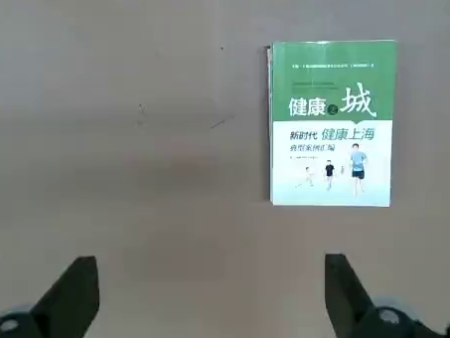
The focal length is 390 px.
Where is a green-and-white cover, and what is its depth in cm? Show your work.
Position in the image: (332, 89)
Opposite edges: (333, 42), (333, 205)
Size in the image = 205 - 42 = 163 px
Real size ≈ 23.8 cm
Distance = focal length * real size / size in the image = 390 * 23.8 / 163 = 56.9 cm
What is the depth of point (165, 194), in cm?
62.2
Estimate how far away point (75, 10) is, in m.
0.588
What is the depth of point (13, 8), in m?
0.591
